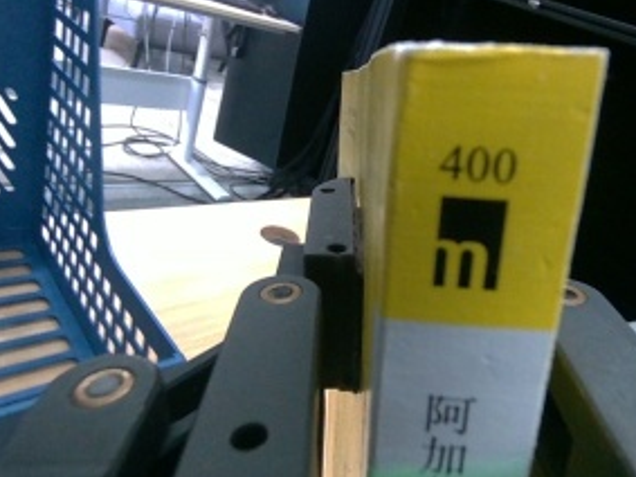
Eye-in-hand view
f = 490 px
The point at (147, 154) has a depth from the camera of 223 cm.
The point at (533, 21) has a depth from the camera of 127 cm.
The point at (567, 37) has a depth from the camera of 121 cm.
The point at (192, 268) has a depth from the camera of 48 cm.
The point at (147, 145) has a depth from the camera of 231 cm.
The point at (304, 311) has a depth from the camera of 7 cm.
